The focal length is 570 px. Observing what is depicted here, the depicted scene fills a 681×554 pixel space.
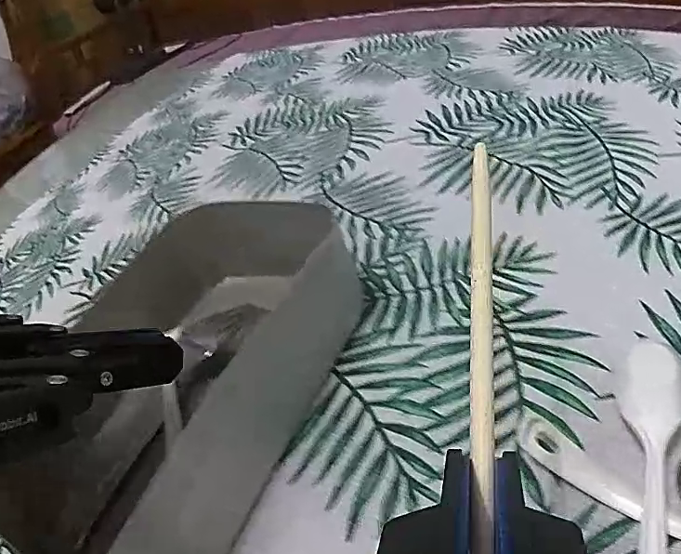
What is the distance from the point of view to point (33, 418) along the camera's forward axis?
0.140 meters

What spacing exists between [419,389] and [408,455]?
3.4cm

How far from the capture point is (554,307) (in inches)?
10.16

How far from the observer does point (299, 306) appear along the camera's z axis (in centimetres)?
24.6

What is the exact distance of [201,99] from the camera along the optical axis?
739 mm

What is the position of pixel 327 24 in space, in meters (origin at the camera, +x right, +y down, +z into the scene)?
(-0.063, -0.661, 1.413)

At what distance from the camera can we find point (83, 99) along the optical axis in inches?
63.79

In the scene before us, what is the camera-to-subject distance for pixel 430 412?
0.233 meters

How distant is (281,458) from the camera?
242 millimetres

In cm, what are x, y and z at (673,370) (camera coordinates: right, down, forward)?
(12.7, 3.5, 19.2)

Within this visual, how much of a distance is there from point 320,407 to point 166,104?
26.35 inches

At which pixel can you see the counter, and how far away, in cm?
[671,122], 36.3 cm

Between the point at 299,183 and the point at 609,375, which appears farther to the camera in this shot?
the point at 299,183

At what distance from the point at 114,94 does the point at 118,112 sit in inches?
30.71

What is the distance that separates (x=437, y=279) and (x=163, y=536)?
18.8cm

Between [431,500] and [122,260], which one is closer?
[431,500]

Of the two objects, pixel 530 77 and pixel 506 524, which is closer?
pixel 506 524

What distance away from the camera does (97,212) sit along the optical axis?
1.805ft

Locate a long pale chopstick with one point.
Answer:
(480, 308)
